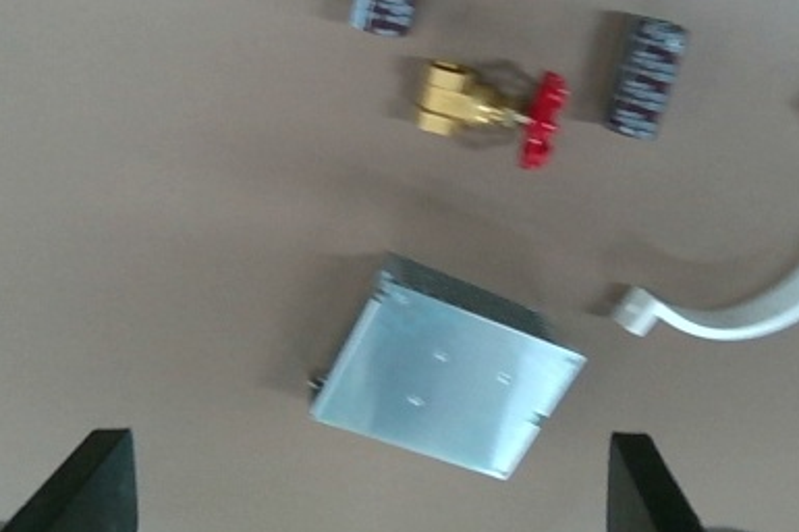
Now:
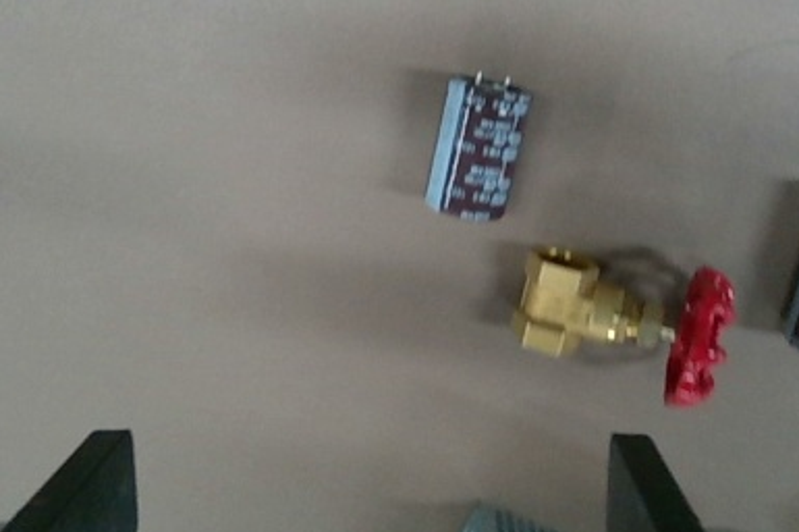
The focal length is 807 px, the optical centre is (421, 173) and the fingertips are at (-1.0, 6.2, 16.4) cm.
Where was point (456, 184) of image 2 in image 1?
[373, 9]
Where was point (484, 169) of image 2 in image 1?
out of view
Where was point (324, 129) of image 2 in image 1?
out of view
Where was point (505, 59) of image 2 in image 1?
out of view
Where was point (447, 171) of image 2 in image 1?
[366, 0]
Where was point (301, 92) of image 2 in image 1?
out of view
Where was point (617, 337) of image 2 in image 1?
[487, 121]
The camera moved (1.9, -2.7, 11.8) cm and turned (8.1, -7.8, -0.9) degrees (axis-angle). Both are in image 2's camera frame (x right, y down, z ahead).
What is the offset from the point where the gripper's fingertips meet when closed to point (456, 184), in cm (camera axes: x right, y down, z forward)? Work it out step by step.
In image 1: (373, 9)
Lens distortion: small
Without the rotation = (373, 9) rotated by (-8.1, 7.8, 0.9) degrees = (485, 125)
Parallax in y = 125 − 184 = -59 px
Pixels from centre = 125 − 173 = -48 px
Depth = (focal length × move down − pixels from centre × move ahead) / parallax = (807 × (-2.7) − (-48) × 11.8) / (-59) = (-2178.9 − (-566.4)) / (-59) = -1612.5 / (-59) = 27.3 cm
Right of the camera = (x − centre x) × depth / focal length = (456 − 421) × 27.3 / 807 = 1.2 cm
Down from the camera = (y − centre y) × depth / focal length = (184 − 173) × 27.3 / 807 = 0.4 cm
Offset = (right, down, depth) − fingertips = (1.2, 0.4, 27.3) − (-1.0, 6.2, 16.4) = (2.2, -5.8, 10.9) cm
If I closed now, would that point be between the fingertips? no
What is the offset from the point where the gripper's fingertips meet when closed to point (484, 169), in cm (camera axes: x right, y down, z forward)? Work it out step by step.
In image 1: out of view, so can't triangulate
Estimated depth ≈ 27.5 cm
Right of the camera = (x − centre x) × depth / focal length = (484 − 421) × 27.5 / 807 = 2.1 cm
Down from the camera = (y − centre y) × depth / focal length = (169 − 173) × 27.5 / 807 = -0.1 cm
Offset = (right, down, depth) − fingertips = (2.1, -0.1, 27.5) − (-1.0, 6.2, 16.4) = (3.1, -6.3, 11.1) cm
If I closed now, would that point be between the fingertips? no
